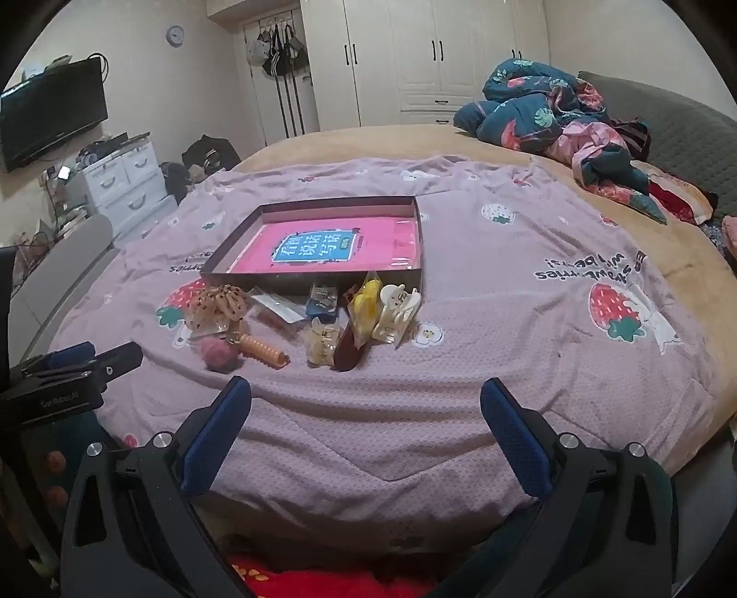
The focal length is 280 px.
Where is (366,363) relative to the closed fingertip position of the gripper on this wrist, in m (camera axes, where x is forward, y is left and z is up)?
(0.135, 0.000, -0.021)

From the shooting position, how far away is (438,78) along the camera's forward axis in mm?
1947

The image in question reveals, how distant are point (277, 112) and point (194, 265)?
326.9 cm

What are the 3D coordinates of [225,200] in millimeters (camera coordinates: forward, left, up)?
(649, 372, 268)

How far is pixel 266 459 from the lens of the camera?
0.665ft

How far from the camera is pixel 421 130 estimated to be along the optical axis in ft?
4.406

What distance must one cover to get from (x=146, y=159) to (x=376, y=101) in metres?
2.033

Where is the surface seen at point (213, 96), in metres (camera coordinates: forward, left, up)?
(1.976, 1.540, 2.083)

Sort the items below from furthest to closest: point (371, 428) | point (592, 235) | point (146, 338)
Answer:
point (592, 235)
point (146, 338)
point (371, 428)

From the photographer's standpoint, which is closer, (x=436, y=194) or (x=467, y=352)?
(x=467, y=352)

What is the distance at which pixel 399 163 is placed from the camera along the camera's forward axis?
27.87 inches

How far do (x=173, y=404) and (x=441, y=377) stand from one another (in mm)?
273

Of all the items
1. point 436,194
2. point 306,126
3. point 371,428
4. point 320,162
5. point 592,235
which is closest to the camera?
point 371,428

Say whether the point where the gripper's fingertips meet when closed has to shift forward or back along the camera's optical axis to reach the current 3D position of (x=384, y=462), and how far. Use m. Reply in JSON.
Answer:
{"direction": "forward", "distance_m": 0.062}

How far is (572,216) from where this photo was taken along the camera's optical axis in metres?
0.431

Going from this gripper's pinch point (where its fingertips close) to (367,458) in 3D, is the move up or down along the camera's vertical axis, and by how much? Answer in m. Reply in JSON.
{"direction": "down", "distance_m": 0.084}

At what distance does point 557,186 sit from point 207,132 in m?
2.841

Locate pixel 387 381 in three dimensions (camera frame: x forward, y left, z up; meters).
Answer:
(0.239, -0.018, -0.069)

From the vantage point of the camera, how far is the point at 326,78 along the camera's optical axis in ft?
6.642

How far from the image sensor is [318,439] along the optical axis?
0.213 meters

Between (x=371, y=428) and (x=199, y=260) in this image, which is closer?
(x=371, y=428)

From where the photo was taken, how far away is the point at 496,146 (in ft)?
3.332

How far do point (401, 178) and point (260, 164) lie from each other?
0.723 meters

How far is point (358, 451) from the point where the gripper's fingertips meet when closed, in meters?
0.108

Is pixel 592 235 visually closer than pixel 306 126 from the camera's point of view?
Yes

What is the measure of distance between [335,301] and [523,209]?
0.403m

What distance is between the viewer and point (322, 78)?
6.636 feet
